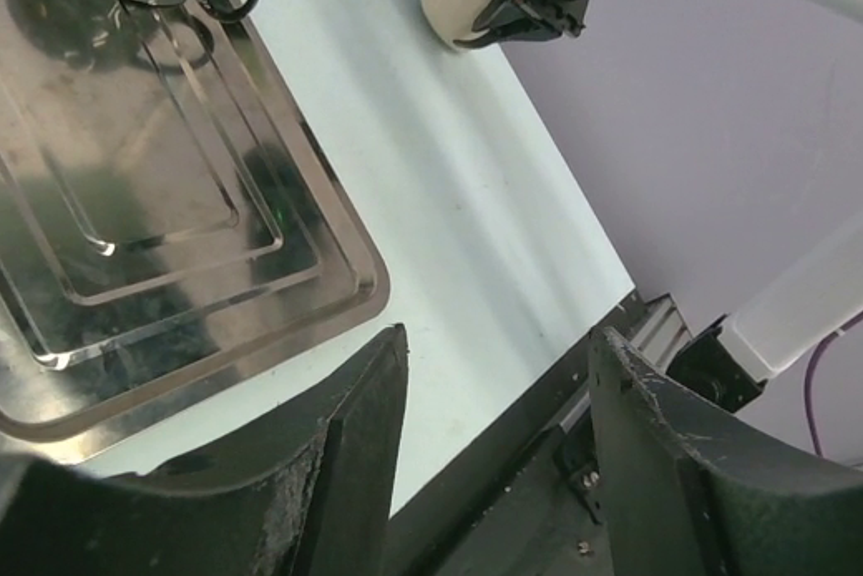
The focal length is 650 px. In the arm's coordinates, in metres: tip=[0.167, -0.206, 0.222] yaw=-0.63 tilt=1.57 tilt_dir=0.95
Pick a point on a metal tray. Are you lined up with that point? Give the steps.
Metal tray: at (168, 234)
Going straight down, the gripper lands at: (104, 541)
Offset right in the image ≈ -0.025 m, after correcting for the viewing angle (in raw pixels, the point is right of the landing spot)
Offset up in the image ≈ 0.154 m
Image right, in the arm's axes = (cos(yaw), sin(yaw)) = (cos(-0.63), sin(-0.63)) = (0.808, -0.589)
Image up, in the arm's axes = (-sin(yaw), cos(yaw)) = (0.589, 0.808)
Move = offset right * image right + offset up * image up = -0.025 * (0.808, -0.589) + 0.154 * (0.589, 0.808) = (0.071, 0.139) m
New position = tip + move = (0.167, -0.206) + (0.071, 0.139) = (0.238, -0.067) m
Length of the move = sqrt(0.071^2 + 0.139^2) = 0.156 m
Lined up (within 0.02 m)? 0.156 >= 0.02, so no
